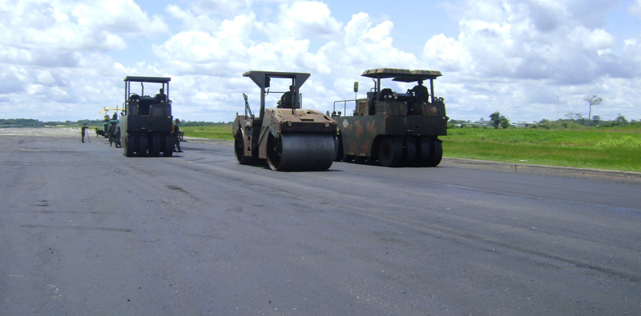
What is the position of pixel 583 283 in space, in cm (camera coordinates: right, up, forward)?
(222, -106, 529)

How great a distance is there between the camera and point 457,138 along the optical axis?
5794 cm

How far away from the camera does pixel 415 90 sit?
787 inches

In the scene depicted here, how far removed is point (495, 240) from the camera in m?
6.98

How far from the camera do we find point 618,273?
18.4 ft

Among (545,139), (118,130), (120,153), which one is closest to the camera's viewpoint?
(120,153)

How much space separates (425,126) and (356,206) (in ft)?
33.2

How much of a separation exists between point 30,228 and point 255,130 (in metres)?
10.6

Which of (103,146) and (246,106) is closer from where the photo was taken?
(246,106)

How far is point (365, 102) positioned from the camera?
67.1ft

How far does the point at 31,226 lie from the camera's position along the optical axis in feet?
25.8

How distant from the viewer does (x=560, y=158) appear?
24.0 m

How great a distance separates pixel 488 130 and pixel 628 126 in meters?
16.7

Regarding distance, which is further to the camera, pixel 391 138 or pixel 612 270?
pixel 391 138

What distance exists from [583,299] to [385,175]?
10597 millimetres

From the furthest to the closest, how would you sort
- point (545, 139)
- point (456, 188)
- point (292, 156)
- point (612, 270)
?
point (545, 139)
point (292, 156)
point (456, 188)
point (612, 270)

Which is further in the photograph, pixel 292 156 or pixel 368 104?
pixel 368 104

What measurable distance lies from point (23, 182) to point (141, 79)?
12.2 metres

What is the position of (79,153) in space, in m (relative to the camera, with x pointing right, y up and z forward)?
(-10.10, 0.20, 26.27)

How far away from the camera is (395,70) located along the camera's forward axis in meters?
19.5

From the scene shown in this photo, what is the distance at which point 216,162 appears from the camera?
67.3 ft

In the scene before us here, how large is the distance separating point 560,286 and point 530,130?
234ft

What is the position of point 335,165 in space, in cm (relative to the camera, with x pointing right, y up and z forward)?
(47, -23, 1991)
